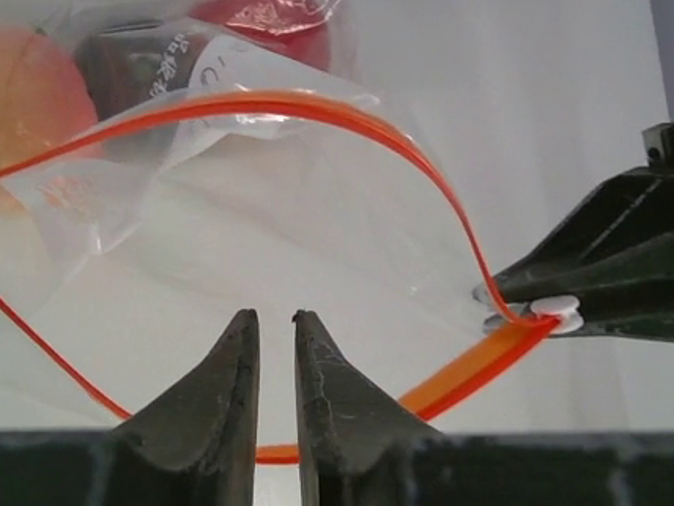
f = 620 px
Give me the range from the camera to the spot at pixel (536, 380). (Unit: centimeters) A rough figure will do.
~51 cm

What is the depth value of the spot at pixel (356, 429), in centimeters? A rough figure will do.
~8 cm

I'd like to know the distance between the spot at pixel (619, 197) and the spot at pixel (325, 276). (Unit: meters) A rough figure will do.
~0.18 m

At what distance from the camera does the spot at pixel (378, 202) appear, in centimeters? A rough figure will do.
~41 cm

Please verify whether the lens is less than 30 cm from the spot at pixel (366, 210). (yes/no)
No

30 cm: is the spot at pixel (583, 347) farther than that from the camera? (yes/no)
Yes

